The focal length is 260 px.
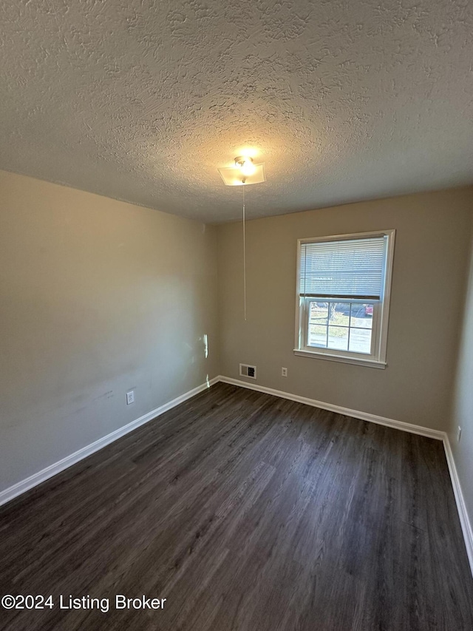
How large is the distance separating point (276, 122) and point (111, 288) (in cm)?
197

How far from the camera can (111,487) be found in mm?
2006

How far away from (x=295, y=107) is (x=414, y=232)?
1.91 metres

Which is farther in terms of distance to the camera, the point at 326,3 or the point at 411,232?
the point at 411,232

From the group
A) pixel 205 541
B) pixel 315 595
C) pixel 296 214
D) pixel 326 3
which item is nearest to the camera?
pixel 326 3

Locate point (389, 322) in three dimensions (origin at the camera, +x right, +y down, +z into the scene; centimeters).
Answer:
(156, 7, 264)

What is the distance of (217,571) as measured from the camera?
1417 mm

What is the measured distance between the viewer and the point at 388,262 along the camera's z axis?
258 centimetres

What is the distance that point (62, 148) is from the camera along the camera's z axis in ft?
4.95

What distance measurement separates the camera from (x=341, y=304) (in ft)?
9.65

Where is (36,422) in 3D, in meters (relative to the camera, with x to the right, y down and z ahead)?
(-1.57, 0.84, 2.02)

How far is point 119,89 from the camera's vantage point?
1.05 meters

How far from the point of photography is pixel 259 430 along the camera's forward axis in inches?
107

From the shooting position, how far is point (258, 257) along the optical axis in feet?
11.1

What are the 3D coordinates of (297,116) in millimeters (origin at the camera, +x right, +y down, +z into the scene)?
(293, -954, 1237)

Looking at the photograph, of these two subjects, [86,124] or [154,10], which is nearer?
[154,10]

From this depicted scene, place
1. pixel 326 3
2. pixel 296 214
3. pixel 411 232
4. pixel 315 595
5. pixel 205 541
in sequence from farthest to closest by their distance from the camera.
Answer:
pixel 296 214 → pixel 411 232 → pixel 205 541 → pixel 315 595 → pixel 326 3

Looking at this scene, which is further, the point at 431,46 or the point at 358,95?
the point at 358,95

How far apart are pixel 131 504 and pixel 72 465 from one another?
30.1 inches

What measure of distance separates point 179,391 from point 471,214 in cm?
349

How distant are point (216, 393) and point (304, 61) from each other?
11.0ft

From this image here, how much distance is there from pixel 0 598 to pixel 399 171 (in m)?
3.50

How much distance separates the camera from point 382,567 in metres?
1.43
